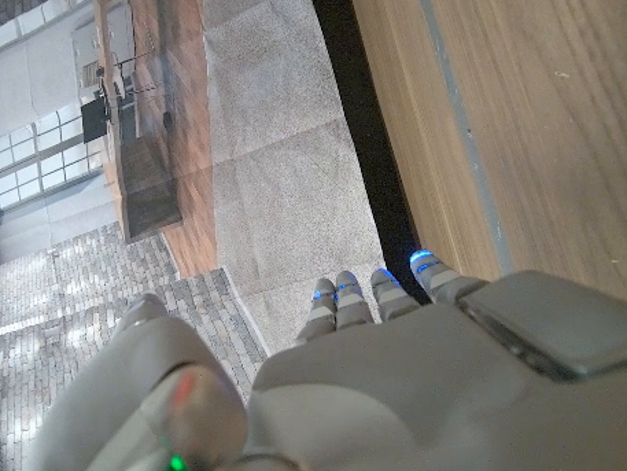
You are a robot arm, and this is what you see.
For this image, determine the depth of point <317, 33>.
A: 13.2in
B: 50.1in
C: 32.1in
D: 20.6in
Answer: D
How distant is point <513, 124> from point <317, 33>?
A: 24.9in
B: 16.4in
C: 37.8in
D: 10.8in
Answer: B
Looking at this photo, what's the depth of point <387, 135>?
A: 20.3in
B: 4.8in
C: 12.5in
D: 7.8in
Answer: A
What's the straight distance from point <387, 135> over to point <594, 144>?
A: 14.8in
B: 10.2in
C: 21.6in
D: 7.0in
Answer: A
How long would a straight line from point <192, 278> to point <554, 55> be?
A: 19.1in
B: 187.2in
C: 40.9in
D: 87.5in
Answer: A
